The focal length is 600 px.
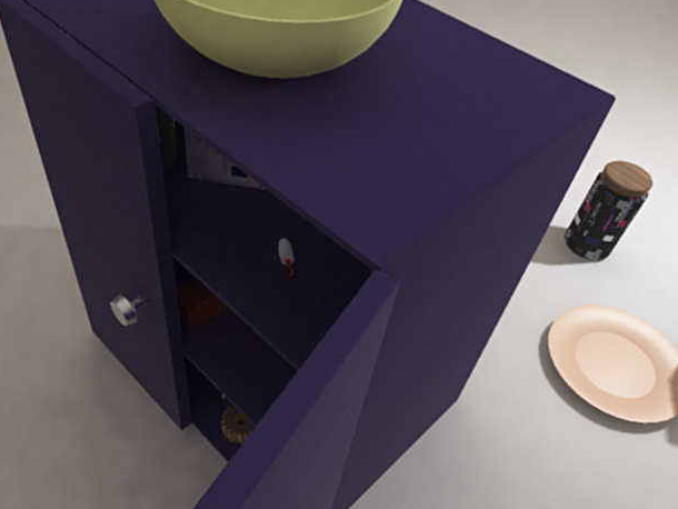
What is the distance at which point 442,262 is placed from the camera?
0.37 metres

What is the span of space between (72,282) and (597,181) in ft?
2.46

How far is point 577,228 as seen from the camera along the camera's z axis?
3.081 ft

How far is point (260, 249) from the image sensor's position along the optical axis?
1.612ft

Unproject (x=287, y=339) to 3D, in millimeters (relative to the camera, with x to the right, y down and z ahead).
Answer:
(-38, 62, 432)

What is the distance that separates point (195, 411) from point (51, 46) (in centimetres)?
42.1

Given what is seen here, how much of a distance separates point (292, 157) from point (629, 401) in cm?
62.1

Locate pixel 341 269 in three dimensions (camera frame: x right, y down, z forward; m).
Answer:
(0.002, 0.012, 0.487)

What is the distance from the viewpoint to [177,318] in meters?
0.53

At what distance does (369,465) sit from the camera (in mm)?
574

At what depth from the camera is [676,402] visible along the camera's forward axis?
77.0cm

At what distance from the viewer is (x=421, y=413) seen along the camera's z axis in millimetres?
620

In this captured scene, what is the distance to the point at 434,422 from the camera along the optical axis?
715mm

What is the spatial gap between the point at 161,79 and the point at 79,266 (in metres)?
0.32
